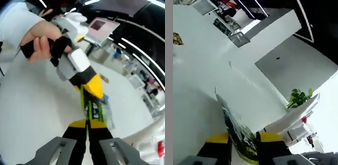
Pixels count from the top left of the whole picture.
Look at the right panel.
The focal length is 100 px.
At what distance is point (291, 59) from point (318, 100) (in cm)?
325.9

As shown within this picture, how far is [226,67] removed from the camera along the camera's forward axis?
0.377 metres

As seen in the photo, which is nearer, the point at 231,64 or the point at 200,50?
the point at 200,50

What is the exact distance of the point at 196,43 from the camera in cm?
28.1

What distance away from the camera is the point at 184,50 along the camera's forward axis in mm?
206

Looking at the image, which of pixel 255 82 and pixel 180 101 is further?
pixel 255 82

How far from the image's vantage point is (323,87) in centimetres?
232.6

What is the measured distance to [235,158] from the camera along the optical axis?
137 mm

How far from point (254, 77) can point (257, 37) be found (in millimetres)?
2296

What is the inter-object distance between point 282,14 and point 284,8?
1.697 ft

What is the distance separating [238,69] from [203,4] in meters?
1.376

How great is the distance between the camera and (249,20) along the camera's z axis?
5.318 m

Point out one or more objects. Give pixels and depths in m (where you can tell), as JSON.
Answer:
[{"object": "potted plant", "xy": [298, 97], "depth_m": 1.013}, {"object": "sachet", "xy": [240, 133]}]

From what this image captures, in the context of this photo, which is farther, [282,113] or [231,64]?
[282,113]

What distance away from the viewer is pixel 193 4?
91.1 cm

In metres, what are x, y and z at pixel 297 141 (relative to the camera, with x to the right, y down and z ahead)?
(0.115, 0.154, 0.224)

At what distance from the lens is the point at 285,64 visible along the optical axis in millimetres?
3215

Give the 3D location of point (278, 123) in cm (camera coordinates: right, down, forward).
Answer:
(5.5, 9.4, 22.2)
